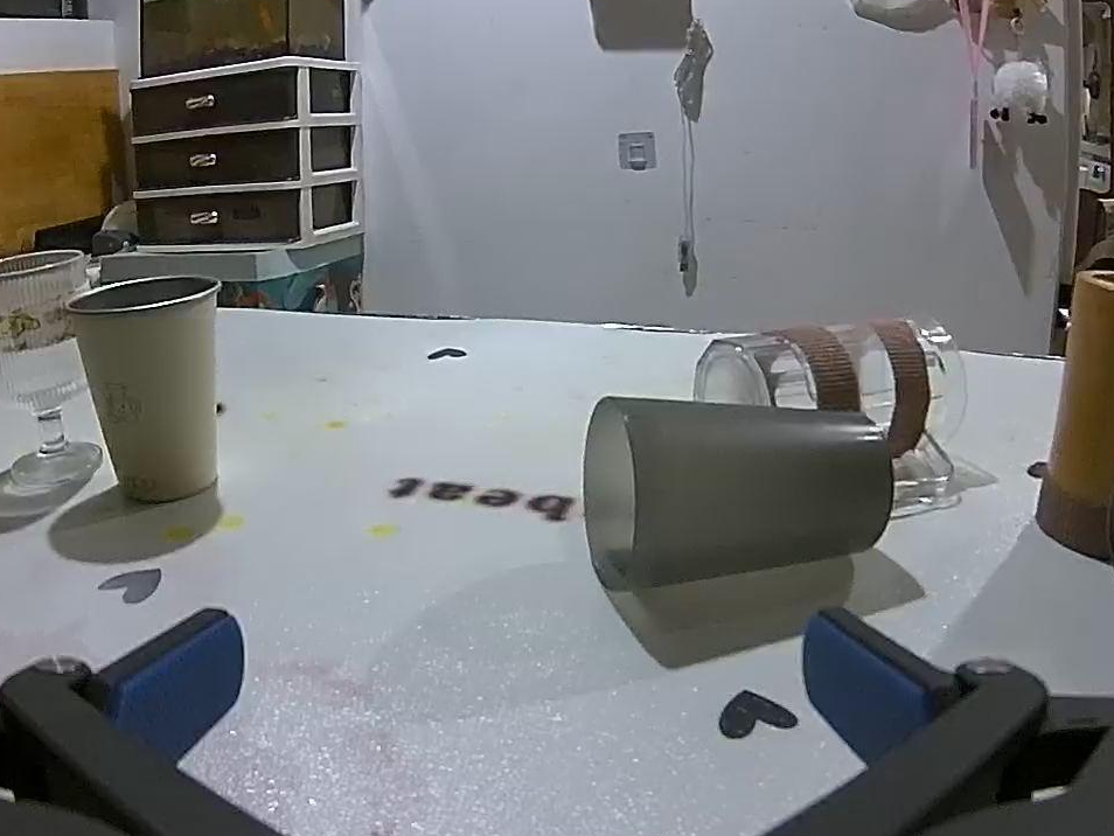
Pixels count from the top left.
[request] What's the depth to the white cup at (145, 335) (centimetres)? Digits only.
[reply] 37.7
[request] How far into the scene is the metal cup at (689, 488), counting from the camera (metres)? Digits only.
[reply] 0.298
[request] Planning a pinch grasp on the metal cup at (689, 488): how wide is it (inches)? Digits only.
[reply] 2.5
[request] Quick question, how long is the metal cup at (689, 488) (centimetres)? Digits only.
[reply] 12.4
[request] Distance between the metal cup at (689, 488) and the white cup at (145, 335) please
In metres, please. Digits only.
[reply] 0.255
